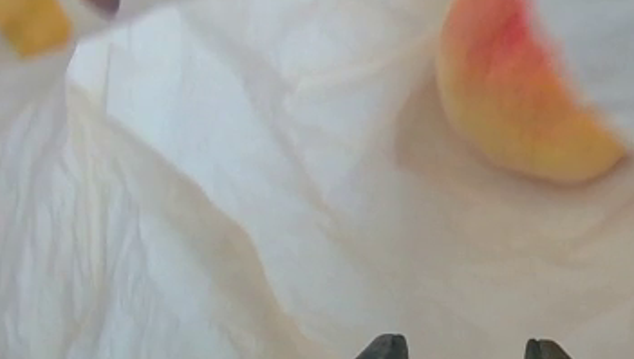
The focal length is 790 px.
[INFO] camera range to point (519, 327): 27 centimetres
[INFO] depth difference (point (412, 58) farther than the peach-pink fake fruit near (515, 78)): 10 centimetres
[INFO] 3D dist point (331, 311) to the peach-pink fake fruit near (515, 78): 12 centimetres
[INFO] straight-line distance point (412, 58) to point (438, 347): 13 centimetres
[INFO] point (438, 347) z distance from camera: 29 centimetres
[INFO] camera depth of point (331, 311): 31 centimetres
